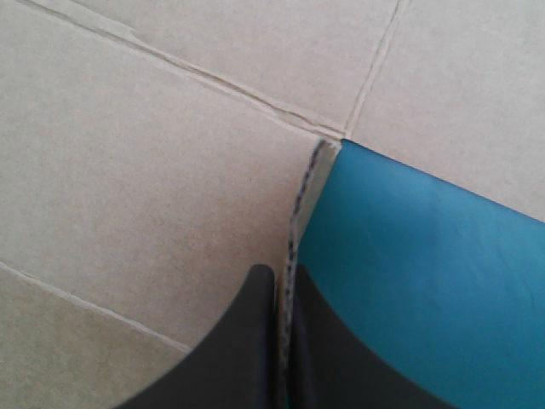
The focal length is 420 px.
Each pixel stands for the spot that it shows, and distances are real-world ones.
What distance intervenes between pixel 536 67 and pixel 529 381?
11.4 centimetres

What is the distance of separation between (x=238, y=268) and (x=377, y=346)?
0.202 ft

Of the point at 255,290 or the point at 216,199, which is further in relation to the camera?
the point at 216,199

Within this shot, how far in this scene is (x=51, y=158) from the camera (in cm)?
17.4

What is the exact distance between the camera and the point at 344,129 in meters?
0.16

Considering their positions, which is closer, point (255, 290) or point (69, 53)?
point (255, 290)

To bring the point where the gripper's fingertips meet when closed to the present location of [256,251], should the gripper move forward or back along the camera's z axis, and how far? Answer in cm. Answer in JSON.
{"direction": "forward", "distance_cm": 4.5}

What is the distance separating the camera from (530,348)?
0.515ft

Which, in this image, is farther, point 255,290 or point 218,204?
point 218,204

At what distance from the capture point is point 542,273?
0.15 metres

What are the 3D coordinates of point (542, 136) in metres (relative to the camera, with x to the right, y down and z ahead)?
(0.094, -0.017, 0.147)

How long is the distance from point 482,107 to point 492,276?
0.06 meters

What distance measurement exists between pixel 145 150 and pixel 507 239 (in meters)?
0.14

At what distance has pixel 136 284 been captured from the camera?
176mm

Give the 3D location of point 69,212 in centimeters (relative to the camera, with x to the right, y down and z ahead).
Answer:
(-8.4, 1.2, 17.6)

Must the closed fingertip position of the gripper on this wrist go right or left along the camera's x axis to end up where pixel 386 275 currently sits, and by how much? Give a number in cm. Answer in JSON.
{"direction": "right", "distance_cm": 4.2}

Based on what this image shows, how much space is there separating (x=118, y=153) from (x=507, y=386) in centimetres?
17.5

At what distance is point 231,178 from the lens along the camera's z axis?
165 millimetres

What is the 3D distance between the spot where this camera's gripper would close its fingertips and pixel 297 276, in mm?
17

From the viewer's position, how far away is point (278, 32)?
15.5 centimetres

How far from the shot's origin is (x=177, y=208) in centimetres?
17.0

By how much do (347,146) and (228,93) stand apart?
0.05 m

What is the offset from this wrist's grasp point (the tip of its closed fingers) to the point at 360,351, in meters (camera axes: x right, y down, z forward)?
(0.015, -0.002, -0.045)

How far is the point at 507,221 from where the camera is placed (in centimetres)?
15.3

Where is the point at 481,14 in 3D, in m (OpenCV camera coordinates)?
(0.071, -0.058, 0.144)
